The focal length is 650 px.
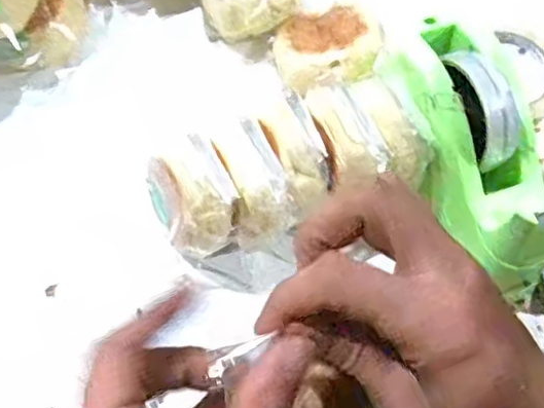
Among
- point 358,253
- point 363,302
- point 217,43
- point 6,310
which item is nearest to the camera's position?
point 363,302

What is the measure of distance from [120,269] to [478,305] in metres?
0.342

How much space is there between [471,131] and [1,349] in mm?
367

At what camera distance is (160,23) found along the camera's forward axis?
1.915 ft

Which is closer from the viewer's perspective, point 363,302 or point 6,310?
point 363,302

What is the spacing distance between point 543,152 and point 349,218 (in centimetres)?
37.9

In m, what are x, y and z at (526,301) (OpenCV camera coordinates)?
(0.191, 0.073, 0.494)

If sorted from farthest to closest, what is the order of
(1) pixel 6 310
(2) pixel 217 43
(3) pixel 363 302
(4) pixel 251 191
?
(2) pixel 217 43 > (1) pixel 6 310 > (4) pixel 251 191 > (3) pixel 363 302

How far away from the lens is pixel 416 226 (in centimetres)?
23.8

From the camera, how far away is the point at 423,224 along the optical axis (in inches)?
9.41

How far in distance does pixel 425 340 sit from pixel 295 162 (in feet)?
0.781

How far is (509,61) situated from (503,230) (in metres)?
0.239

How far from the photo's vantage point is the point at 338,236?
24.2 cm

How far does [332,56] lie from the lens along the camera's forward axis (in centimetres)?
53.8

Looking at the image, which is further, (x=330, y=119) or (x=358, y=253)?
(x=330, y=119)

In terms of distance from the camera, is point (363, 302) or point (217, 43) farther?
point (217, 43)

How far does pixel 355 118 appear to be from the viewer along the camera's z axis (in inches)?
17.63

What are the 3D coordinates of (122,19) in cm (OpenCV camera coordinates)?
(-13.5, -16.7, 58.7)

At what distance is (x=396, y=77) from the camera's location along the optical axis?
1.548 ft

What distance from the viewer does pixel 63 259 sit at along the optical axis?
520mm

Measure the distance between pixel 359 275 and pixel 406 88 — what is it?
268 mm

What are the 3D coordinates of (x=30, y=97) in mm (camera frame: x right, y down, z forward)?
(-199, -88, 535)

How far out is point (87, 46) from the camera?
21.93 inches
